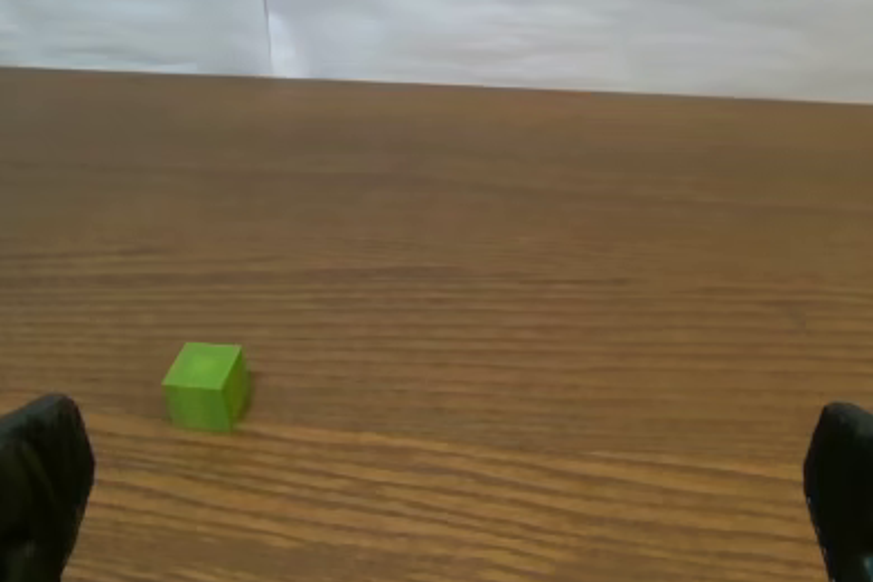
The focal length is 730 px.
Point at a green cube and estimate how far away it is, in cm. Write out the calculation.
Pixel: (209, 386)
Opposite edges: (205, 343), (205, 430)
Apparent span = 430 - 343 = 87 px
True span ~ 3.7 cm
Depth = focal length * true span / apparent span = 730 * 3.7 / 87 = 31.0 cm
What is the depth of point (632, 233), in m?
0.447
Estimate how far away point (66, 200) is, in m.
0.476
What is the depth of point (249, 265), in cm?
41.9
